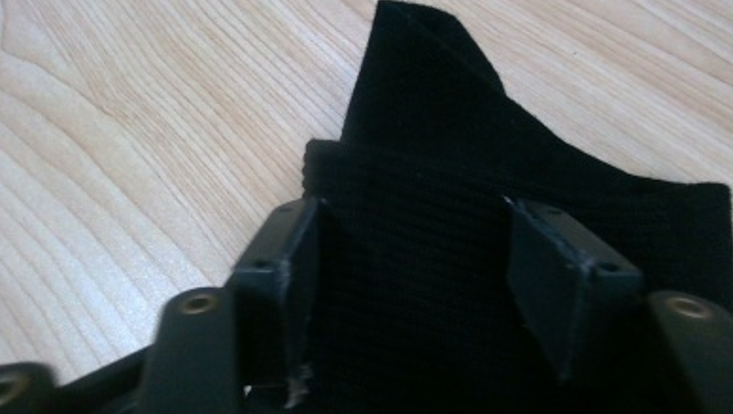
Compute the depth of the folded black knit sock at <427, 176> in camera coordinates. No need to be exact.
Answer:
The camera depth at the folded black knit sock at <427, 176> is 0.10 m.
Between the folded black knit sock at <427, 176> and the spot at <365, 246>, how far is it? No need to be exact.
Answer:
The folded black knit sock at <427, 176> lies at a distance from the spot at <365, 246> of about 0.02 m.
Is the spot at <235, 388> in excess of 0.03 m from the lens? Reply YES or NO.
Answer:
YES
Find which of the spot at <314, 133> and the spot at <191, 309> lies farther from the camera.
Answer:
Between the spot at <314, 133> and the spot at <191, 309>, the more distant from the lens is the spot at <314, 133>.
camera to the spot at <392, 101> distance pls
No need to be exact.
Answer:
The spot at <392, 101> has a depth from the camera of 0.12 m.
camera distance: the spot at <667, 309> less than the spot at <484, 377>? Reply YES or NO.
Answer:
YES
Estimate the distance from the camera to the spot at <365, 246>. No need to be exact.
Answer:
The spot at <365, 246> has a depth from the camera of 0.09 m.
